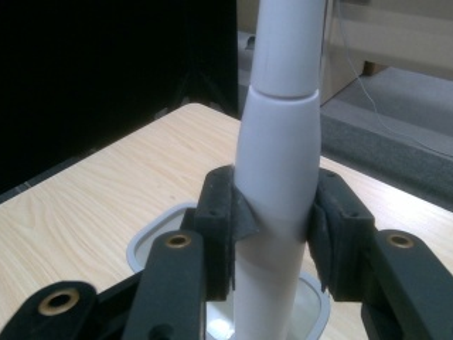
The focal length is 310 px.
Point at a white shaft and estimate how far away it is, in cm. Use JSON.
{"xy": [276, 172], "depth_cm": 8.2}
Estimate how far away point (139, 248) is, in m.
0.240
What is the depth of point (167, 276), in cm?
5.8
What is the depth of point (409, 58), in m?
1.382
